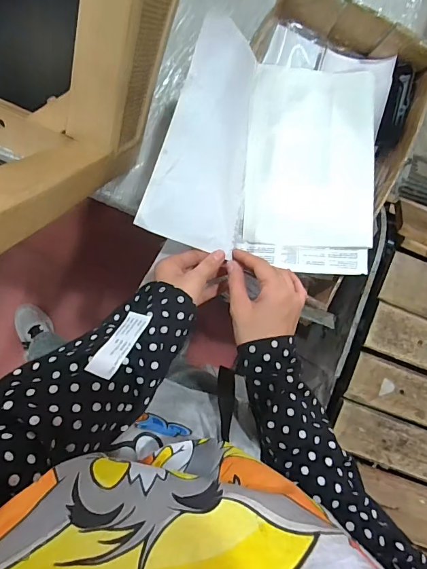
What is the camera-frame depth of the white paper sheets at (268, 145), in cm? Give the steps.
Edges: (154, 165), (372, 241)
Physical size across the line of sight ≈ 27.5 cm
Size in pixels = √((372 − 154)² + (241 − 165)²) = 231 px
Focal length ≈ 390 px
Distance = focal length × physical size ÷ size in pixels = 390 × 27.5 ÷ 231 = 46.4 cm
